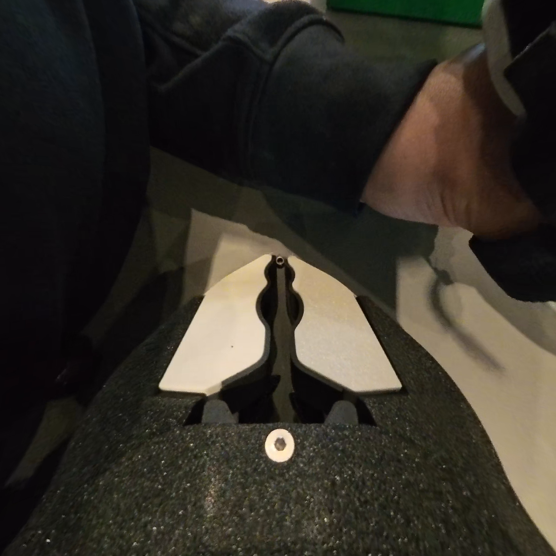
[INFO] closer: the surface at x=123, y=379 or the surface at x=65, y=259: The surface at x=123, y=379
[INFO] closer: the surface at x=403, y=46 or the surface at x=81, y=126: The surface at x=81, y=126
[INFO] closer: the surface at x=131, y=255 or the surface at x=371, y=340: The surface at x=371, y=340
